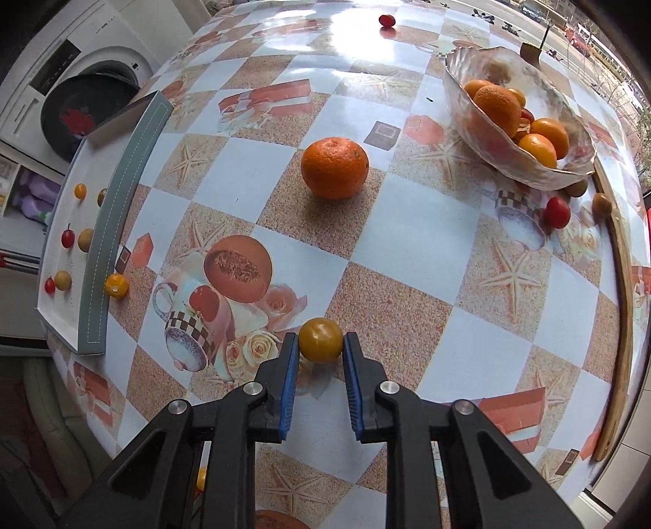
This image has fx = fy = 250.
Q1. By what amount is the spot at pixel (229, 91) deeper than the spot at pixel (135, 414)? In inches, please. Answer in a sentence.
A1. Seen from the camera, the spot at pixel (229, 91) lies further off than the spot at pixel (135, 414) by about 1.5 inches.

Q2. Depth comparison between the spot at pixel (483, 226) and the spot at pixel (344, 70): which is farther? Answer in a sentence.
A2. Between the spot at pixel (483, 226) and the spot at pixel (344, 70), the one lying at greater depth is the spot at pixel (344, 70).

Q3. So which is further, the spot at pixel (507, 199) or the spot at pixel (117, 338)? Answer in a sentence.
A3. Of the spot at pixel (507, 199) and the spot at pixel (117, 338), the one with the larger depth is the spot at pixel (117, 338).

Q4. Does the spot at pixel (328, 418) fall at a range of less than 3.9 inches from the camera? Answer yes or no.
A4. No.

